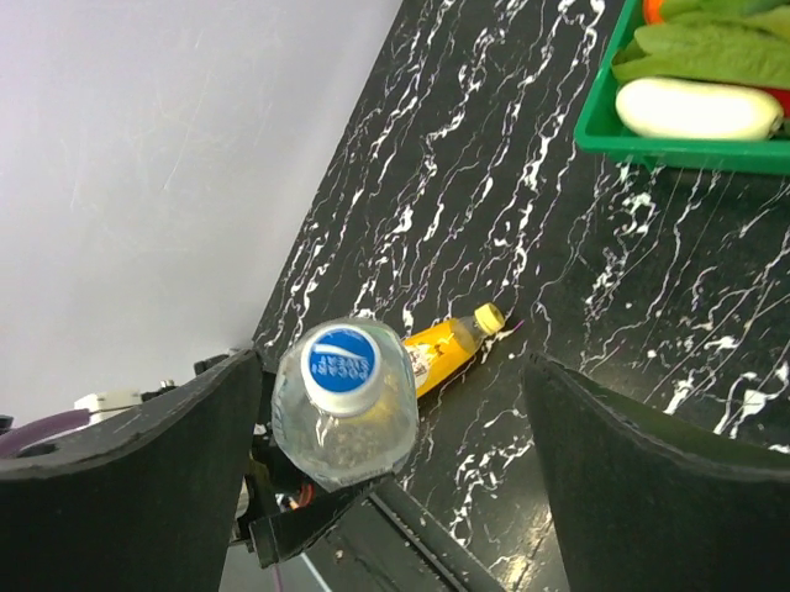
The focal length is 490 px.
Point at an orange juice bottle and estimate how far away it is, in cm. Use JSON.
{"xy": [446, 345], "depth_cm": 50.7}
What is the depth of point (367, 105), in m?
0.798
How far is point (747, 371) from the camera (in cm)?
36.9
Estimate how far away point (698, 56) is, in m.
0.388
